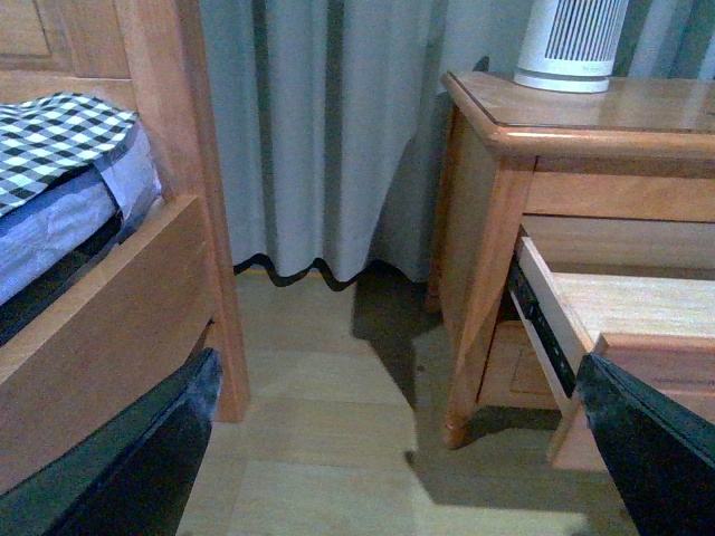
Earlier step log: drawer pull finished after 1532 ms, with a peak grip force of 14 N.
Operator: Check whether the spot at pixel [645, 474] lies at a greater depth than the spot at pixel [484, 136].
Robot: No.
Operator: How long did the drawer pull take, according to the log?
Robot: 1532 ms
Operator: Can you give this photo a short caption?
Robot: A robot's view between a wooden bed and a bedside cabinet.
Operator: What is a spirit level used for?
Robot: It is used to check whether a surface is perfectly horizontal or vertical.
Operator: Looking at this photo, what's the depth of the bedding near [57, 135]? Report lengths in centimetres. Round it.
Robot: 37 cm.
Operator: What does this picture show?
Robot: It shows the corner of a room with part of a wooden bed on the left, a grey-blue curtain at the back, and a wooden cabinet with an open drawer on the right.
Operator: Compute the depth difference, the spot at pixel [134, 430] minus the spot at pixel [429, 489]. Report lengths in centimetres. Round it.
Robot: -55 cm.
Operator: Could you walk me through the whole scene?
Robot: A wooden bed frame with blue and checked fabric on it stands at the left, and a long curtain hangs behind the gap in the middle. On the right is a wooden cabinet with a drawer pulled open and a white cylindrical object on top. Dark gripper fingers reach in from both lower sides above a pale floor.
